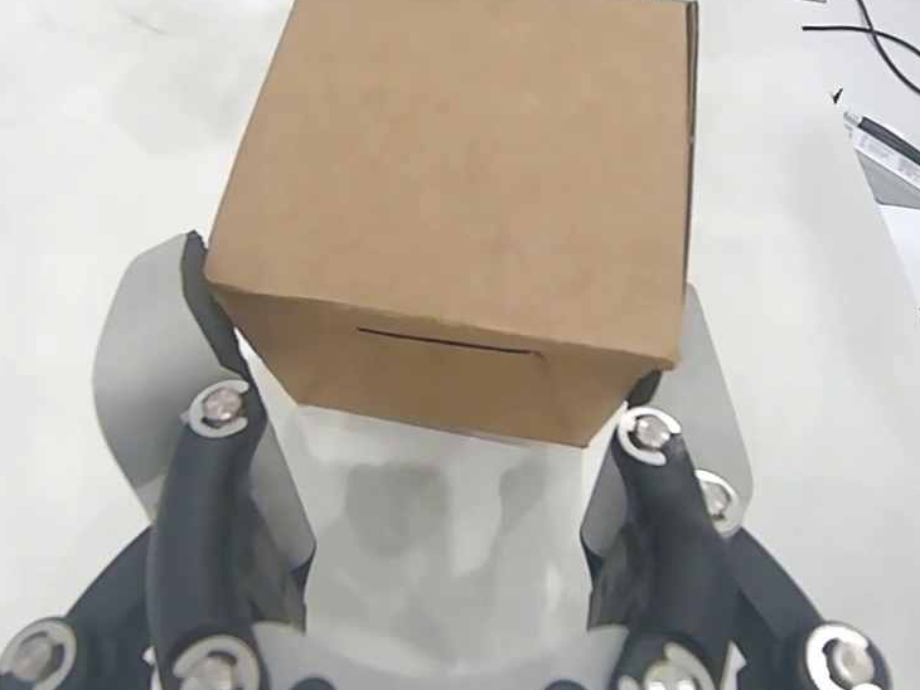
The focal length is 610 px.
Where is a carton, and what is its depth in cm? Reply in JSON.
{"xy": [468, 164], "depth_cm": 10.9}
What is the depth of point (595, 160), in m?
0.11
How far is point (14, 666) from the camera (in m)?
0.07
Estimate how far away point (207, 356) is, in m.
0.09
